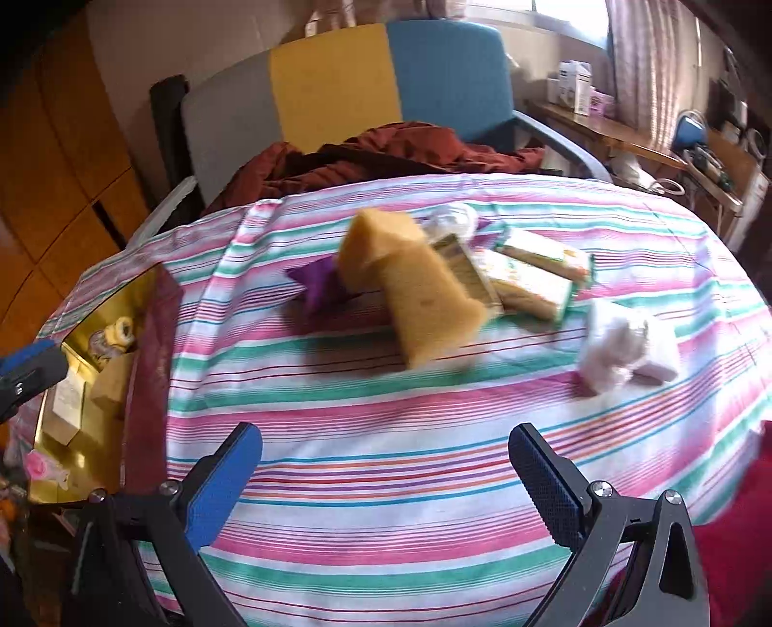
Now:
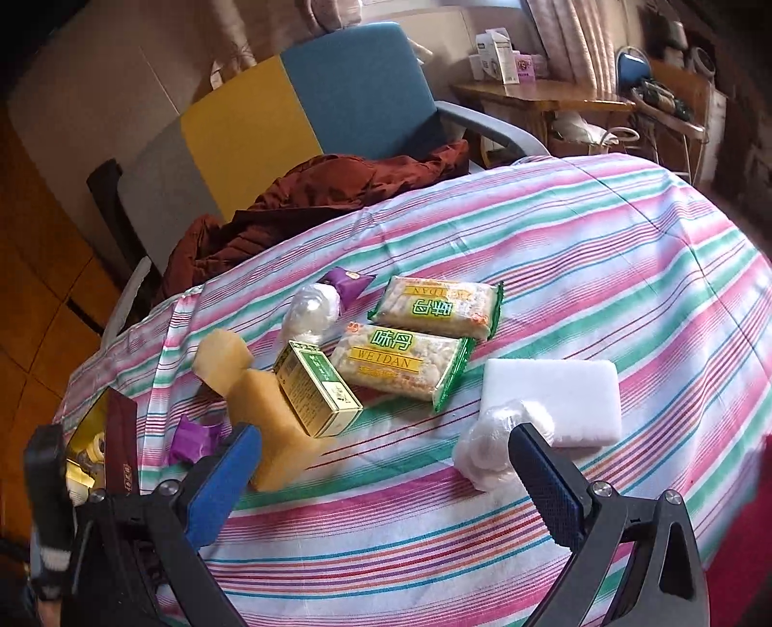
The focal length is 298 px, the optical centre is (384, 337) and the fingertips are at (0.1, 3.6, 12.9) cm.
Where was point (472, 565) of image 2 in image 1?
[590, 455]
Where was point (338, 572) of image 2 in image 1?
[472, 464]
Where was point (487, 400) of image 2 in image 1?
[596, 323]
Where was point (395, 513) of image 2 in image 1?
[527, 405]
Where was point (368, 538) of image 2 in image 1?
[503, 426]
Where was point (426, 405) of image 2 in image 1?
[544, 323]
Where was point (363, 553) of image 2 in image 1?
[499, 442]
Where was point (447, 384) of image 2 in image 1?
[563, 309]
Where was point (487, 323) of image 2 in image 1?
[586, 277]
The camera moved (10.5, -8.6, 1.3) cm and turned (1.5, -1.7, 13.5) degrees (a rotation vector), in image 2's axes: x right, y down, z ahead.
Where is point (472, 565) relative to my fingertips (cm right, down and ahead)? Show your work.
Same point in image 1: (590, 455)
Lens distortion: too large to triangulate
Depth ≈ 13.2 cm
Right of the camera ≈ 5.2 cm
Down from the camera ≈ 13.4 cm
From the fingertips = (right, down, depth) − fingertips = (5.2, 13.4, 13.2) − (0.1, 3.6, 12.9) = (5.1, 9.8, 0.3) cm
Would closing now pinch that exact spot? no
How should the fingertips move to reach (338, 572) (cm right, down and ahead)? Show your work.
Same point in image 1: (472, 464)
Lens distortion: too large to triangulate
Depth ≈ 14.7 cm
Right of the camera ≈ -3.0 cm
Down from the camera ≈ 15.3 cm
From the fingertips = (right, down, depth) − fingertips = (-3.0, 15.3, 14.7) − (0.1, 3.6, 12.9) = (-3.1, 11.7, 1.8) cm
Would closing now pinch that exact spot? no
